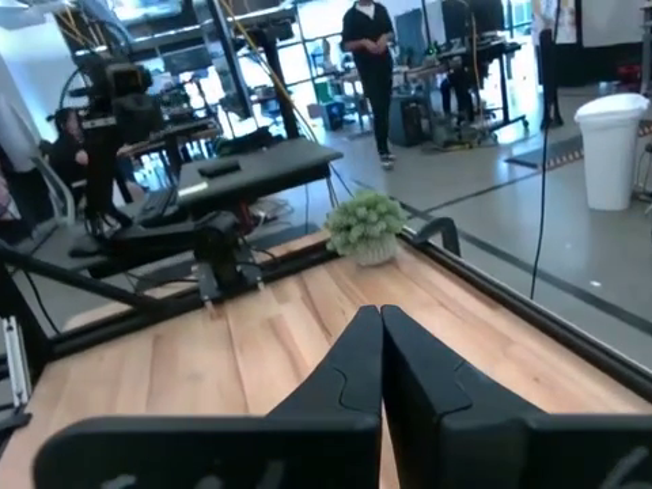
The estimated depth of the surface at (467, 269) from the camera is 2.4 ft.
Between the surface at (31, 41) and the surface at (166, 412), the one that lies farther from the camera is the surface at (31, 41).
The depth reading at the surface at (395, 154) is 18.6 ft.
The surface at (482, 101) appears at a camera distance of 17.6 ft.
